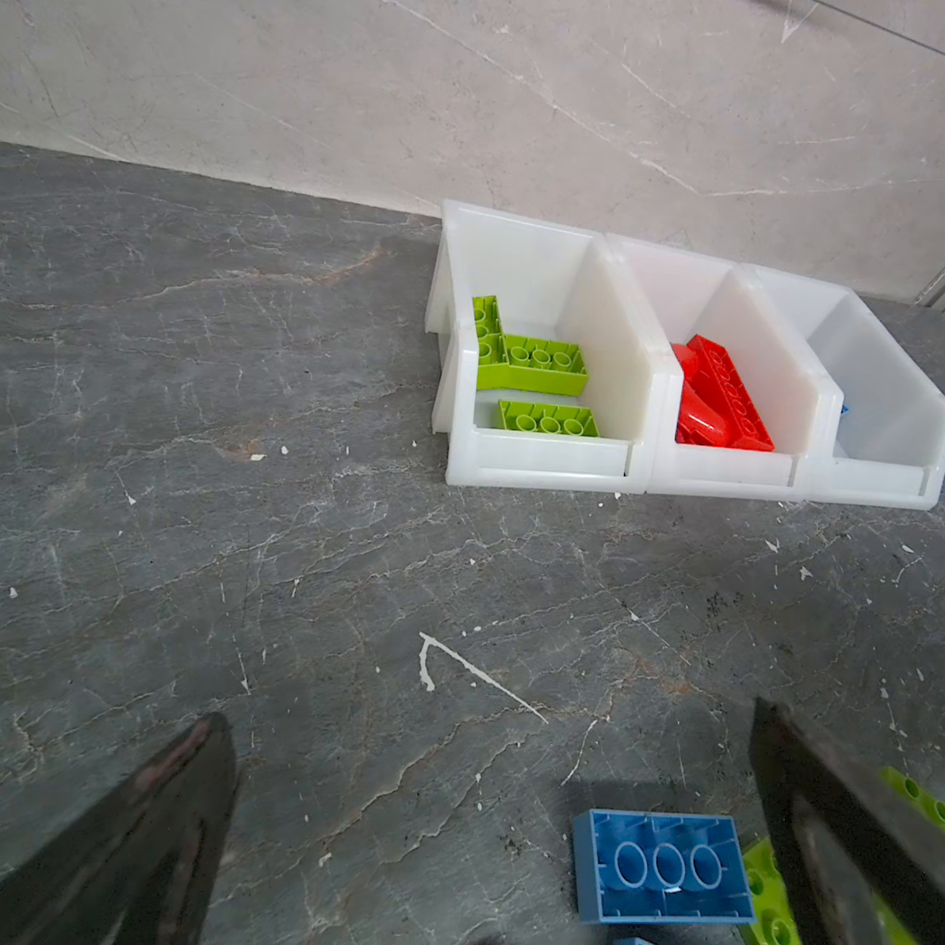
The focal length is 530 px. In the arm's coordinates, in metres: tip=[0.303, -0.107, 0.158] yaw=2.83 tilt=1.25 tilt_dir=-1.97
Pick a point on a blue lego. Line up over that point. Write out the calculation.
Blue lego: at (657, 865)
Spot straight below the gripper: (396, 886)
Offset right in the picture ≈ 0.100 m
Offset up in the picture ≈ 0.006 m
Picture right, in the arm's axes = (cos(yaw), sin(yaw)) = (cos(2.83), sin(2.83)) = (-0.952, 0.307)
Picture up, in the arm's axes = (-sin(yaw), cos(yaw)) = (-0.307, -0.952)
Move = offset right × picture right + offset up × picture up = 0.100 × (-0.952, 0.307) + 0.006 × (-0.307, -0.952) = (-0.097, 0.025) m
New position = tip + move = (0.303, -0.107) + (-0.097, 0.025) = (0.206, -0.082) m
Length of the move = √((-0.097)² + 0.025²) = 0.100 m
Lined up to begin with (within 0.02 m)? 0.100 ≥ 0.02, so no
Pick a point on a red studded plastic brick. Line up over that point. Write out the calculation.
Red studded plastic brick: at (721, 419)
Spot straight below the gripper: (396, 886)
Offset right in the picture ≈ 0.179 m
Offset up in the picture ≈ 0.227 m
Picture right, in the arm's axes = (cos(yaw), sin(yaw)) = (cos(2.83), sin(2.83)) = (-0.952, 0.307)
Picture up, in the arm's axes = (-sin(yaw), cos(yaw)) = (-0.307, -0.952)
Move = offset right × picture right + offset up × picture up = 0.179 × (-0.952, 0.307) + 0.227 × (-0.307, -0.952) = (-0.240, -0.161) m
New position = tip + move = (0.303, -0.107) + (-0.240, -0.161) = (0.063, -0.268) m
Length of the move = √((-0.240)² + (-0.161)²) = 0.289 m
Lined up to begin with (within 0.02 m)? 0.289 ≥ 0.02, so no
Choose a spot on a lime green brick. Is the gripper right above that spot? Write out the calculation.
Lime green brick: at (557, 419)
Spot straight below the gripper: (396, 886)
Offset right in the picture ≈ 0.067 m
Offset up in the picture ≈ 0.207 m
Picture right, in the arm's axes = (cos(yaw), sin(yaw)) = (cos(2.83), sin(2.83)) = (-0.952, 0.307)
Picture up, in the arm's axes = (-sin(yaw), cos(yaw)) = (-0.307, -0.952)
Move = offset right × picture right + offset up × picture up = 0.067 × (-0.952, 0.307) + 0.207 × (-0.307, -0.952) = (-0.127, -0.176) m
New position = tip + move = (0.303, -0.107) + (-0.127, -0.176) = (0.176, -0.283) m
Length of the move = √((-0.127)² + (-0.176)²) = 0.217 m
Lined up (within 0.02 m)? 0.217 ≥ 0.02, so no
